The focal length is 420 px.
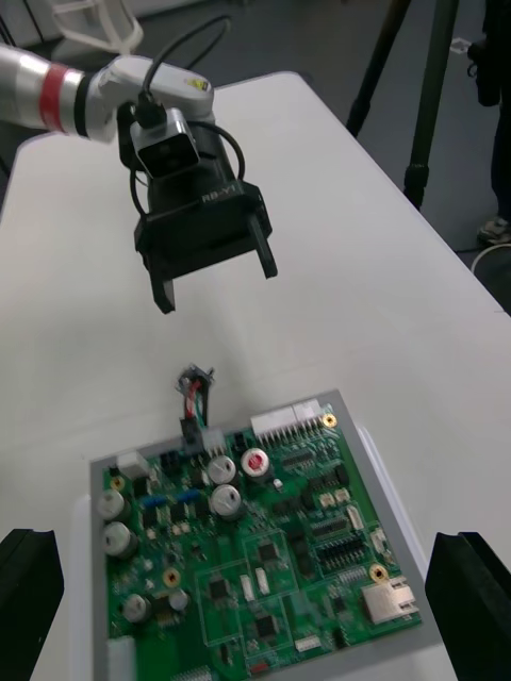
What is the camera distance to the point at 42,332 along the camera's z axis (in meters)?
0.617

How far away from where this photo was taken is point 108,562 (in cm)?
25.9

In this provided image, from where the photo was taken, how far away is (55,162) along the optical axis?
966 mm

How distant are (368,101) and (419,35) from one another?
2.399 m

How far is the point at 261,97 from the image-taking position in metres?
1.005

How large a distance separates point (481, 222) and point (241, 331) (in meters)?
1.528

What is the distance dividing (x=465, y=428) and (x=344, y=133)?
650mm

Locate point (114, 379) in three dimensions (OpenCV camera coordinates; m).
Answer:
(-0.174, 0.049, 0.539)

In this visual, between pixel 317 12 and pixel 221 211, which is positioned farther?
pixel 317 12

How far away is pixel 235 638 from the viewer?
0.231 m

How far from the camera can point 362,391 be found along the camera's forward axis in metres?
0.470

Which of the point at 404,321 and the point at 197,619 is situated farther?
the point at 404,321

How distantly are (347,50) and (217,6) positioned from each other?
1.811 metres

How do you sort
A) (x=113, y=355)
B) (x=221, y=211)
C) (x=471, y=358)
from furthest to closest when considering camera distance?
(x=113, y=355)
(x=471, y=358)
(x=221, y=211)

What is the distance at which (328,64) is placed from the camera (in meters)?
2.744

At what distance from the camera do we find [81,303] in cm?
64.1

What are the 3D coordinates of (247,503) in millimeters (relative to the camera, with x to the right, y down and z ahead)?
(-1, 107, 274)

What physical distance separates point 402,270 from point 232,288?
0.782 feet

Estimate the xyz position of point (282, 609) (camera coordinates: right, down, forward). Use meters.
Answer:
(0.019, 0.153, 0.237)

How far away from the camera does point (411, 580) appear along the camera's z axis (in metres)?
0.226

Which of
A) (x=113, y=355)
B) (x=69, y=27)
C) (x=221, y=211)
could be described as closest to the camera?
(x=221, y=211)

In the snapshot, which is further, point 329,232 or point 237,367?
point 329,232

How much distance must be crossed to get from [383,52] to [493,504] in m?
1.099
